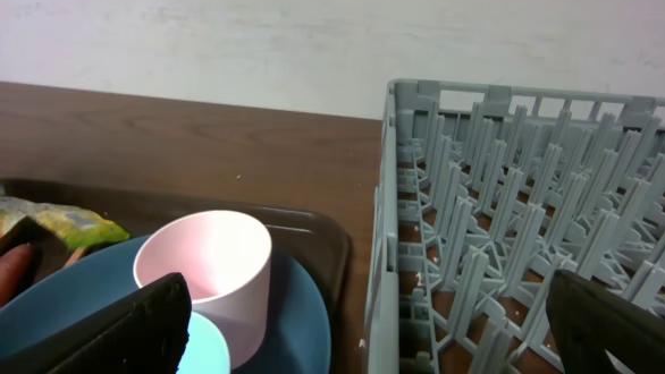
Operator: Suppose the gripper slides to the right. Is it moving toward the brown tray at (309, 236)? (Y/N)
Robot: N
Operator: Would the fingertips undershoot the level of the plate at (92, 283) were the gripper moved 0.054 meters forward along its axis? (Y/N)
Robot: Y
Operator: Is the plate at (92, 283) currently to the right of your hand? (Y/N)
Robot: N
